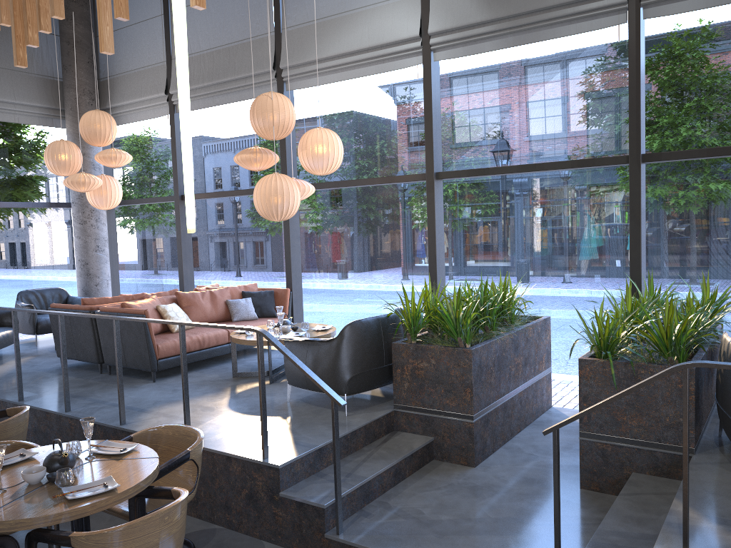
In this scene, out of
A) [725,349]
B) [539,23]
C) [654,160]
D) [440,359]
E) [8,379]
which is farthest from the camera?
[8,379]

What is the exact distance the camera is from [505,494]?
4273 millimetres

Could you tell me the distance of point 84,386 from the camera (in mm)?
6277

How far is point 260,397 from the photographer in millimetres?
4057

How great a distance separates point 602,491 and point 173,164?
23.6 feet

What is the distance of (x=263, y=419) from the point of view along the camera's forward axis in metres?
4.06

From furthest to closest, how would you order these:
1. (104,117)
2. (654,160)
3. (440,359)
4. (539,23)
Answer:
(104,117) > (539,23) > (654,160) > (440,359)

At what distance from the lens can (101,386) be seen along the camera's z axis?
625 cm

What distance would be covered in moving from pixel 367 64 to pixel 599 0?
8.38 feet

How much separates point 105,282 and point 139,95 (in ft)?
9.59

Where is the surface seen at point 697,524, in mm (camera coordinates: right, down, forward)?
(1584, 1193, 3018)

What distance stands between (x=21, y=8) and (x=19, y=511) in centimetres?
516

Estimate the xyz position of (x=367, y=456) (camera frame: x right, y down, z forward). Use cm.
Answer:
(2, 132, 457)

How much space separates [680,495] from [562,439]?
1986mm

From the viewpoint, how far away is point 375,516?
4016 millimetres

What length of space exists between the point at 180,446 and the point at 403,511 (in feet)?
4.93

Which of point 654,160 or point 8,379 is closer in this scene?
point 654,160

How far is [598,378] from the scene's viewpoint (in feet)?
13.7

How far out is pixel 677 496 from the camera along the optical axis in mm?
3328

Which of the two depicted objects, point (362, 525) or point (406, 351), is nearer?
point (362, 525)

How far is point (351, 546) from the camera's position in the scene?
371cm

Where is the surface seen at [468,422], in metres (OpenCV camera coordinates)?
(0.77, 1.12, 4.75)
